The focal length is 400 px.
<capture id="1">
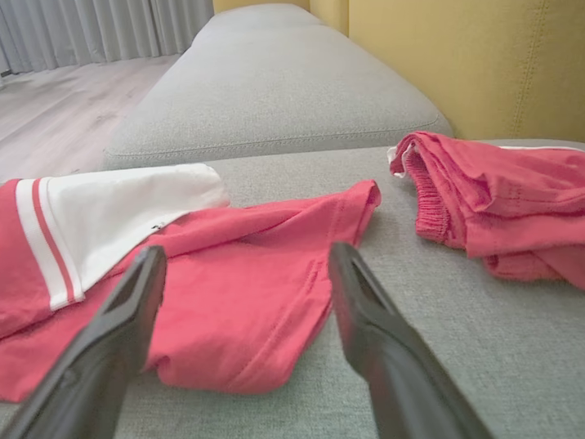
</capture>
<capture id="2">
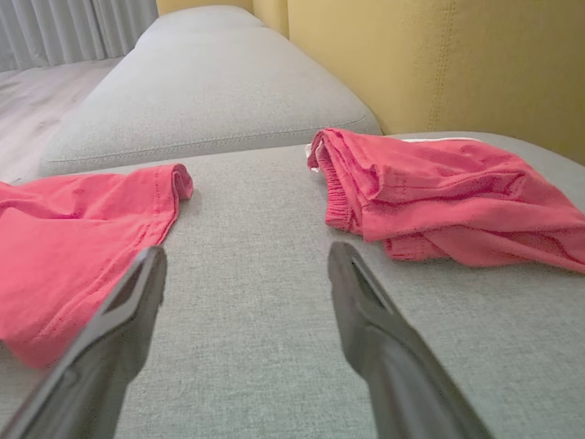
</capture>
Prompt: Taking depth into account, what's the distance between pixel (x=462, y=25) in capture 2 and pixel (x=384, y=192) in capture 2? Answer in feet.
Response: about 1.3 feet

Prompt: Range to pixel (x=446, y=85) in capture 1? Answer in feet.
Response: about 2.2 feet

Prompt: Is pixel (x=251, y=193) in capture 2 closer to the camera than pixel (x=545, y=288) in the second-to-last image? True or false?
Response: false

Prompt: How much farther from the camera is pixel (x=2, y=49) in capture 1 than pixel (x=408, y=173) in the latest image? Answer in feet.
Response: 10.1 feet

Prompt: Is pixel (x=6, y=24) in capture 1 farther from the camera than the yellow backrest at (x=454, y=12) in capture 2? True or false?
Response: true

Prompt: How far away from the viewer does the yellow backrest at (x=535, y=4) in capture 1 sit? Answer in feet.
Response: about 1.6 feet

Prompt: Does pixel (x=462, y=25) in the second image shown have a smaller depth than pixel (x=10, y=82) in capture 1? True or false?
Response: true

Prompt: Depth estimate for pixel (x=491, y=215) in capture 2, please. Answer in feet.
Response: about 0.8 feet

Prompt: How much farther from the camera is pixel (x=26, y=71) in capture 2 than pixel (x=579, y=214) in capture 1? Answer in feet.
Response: 9.4 feet

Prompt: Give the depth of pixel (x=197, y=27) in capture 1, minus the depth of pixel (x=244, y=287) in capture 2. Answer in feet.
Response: 10.4 feet

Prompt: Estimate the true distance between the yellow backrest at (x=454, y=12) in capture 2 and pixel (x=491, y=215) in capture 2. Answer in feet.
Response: about 1.3 feet

